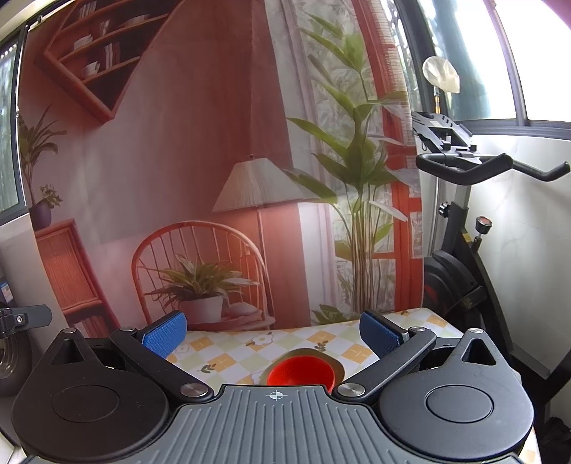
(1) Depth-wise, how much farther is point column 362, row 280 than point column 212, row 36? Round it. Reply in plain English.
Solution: Point column 362, row 280 is farther from the camera than point column 212, row 36 by 0.29 meters.
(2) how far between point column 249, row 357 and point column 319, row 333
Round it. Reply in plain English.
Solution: Point column 319, row 333 lies at a distance from point column 249, row 357 of about 0.20 meters.
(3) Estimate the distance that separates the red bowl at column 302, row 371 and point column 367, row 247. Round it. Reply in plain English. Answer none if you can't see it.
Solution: A string stretched from the red bowl at column 302, row 371 to point column 367, row 247 would measure 0.47 meters.
